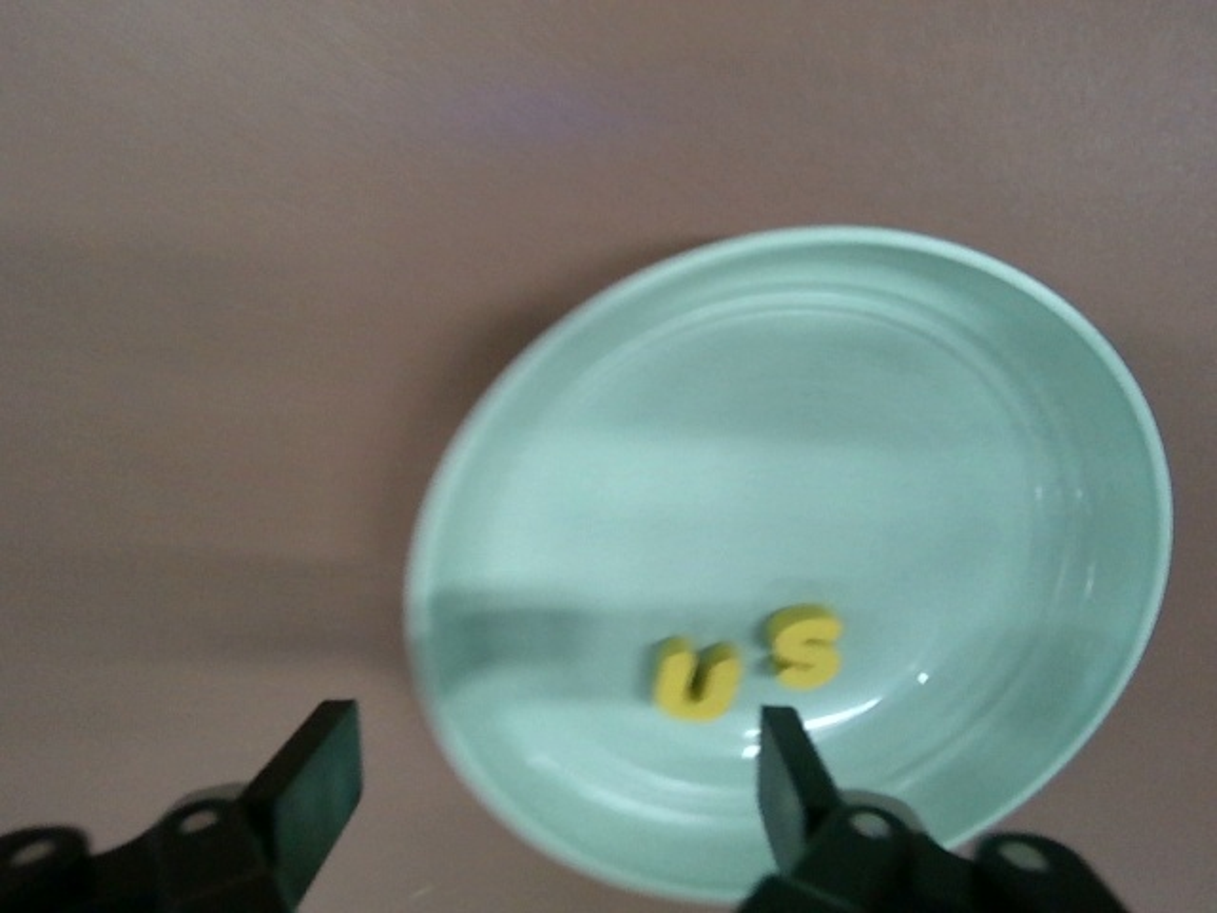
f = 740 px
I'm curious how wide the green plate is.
about 195 mm
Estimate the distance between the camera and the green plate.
about 196 mm
